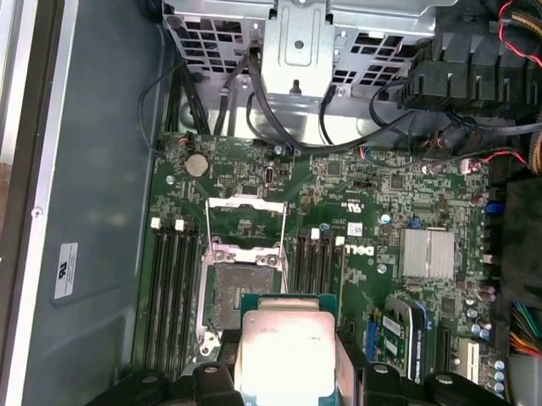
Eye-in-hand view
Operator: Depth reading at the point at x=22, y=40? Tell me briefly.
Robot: 0.337 m.
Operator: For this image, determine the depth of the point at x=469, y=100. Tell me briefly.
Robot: About 0.236 m.
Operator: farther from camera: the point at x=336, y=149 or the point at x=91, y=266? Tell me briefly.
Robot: the point at x=336, y=149
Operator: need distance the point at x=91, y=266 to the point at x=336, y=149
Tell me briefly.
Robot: About 0.212 m apart.
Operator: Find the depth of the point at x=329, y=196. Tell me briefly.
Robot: That's 0.303 m.
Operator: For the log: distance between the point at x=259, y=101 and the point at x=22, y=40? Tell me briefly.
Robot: About 0.277 m.
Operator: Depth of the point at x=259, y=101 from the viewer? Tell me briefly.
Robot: 0.241 m.
